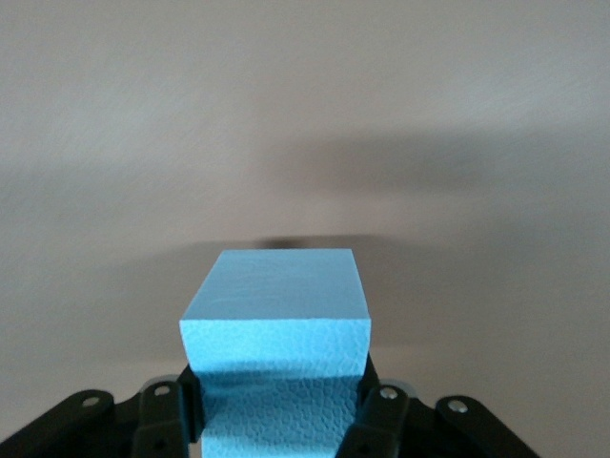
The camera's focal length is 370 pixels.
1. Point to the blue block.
(274, 314)
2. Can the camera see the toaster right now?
nope
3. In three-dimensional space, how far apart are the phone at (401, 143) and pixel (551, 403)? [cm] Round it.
I'd need a view that shows the phone, and this one doesn't.
